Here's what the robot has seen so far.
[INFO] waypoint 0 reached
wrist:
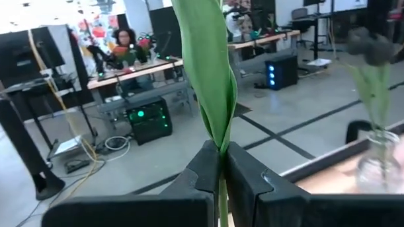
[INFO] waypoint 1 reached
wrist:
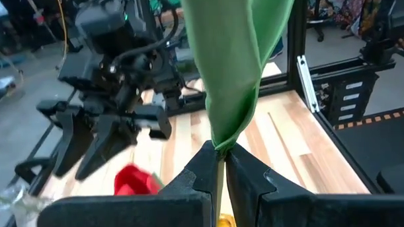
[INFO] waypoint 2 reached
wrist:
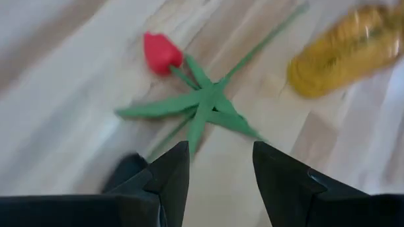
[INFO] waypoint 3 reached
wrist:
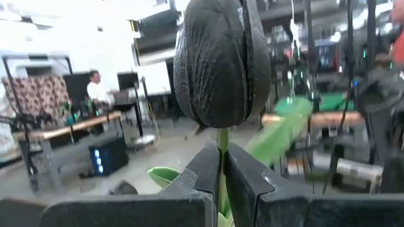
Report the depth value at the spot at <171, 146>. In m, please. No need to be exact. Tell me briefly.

Roughly 4.0 metres.

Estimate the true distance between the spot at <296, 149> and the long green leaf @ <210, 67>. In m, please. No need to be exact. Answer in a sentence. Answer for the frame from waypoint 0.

I'd say 2.1 metres.

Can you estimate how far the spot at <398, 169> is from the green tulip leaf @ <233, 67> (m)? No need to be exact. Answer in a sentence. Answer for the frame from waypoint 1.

It's about 0.7 metres.

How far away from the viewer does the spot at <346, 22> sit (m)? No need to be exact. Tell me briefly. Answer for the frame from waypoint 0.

4.5 metres, roughly.

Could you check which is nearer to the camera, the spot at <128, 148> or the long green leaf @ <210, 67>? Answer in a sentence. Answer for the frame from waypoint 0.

I'd say the long green leaf @ <210, 67>.

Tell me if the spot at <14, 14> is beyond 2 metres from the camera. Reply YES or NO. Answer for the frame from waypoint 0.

YES

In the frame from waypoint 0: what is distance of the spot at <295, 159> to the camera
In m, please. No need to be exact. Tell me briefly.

Maybe 1.9 metres.

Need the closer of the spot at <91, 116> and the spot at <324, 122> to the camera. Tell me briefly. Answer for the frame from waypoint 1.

The spot at <91, 116>, it seems.

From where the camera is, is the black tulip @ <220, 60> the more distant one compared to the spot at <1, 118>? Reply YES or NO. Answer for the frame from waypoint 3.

NO

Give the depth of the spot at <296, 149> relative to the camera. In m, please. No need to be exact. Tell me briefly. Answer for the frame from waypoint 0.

Maybe 2.0 metres.

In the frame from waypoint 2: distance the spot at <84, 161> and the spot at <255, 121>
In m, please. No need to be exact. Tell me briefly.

Approximately 0.2 metres.

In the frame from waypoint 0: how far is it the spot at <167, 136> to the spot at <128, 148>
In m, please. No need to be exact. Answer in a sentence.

They're about 0.5 metres apart.

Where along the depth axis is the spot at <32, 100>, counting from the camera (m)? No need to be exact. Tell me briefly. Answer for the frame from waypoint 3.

2.9 metres, roughly.

